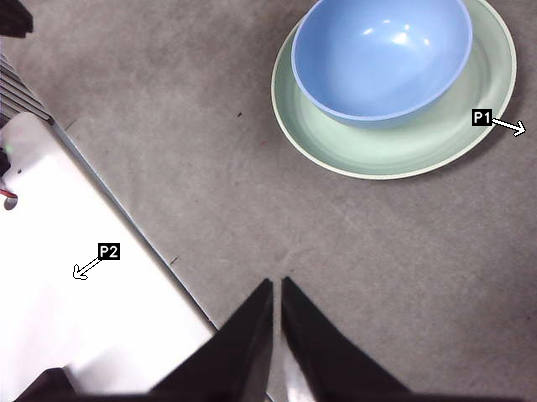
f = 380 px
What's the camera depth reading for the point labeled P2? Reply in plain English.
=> About 374 millimetres.
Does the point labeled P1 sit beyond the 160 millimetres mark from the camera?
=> Yes.
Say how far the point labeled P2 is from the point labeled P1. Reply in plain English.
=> 420 millimetres or so.
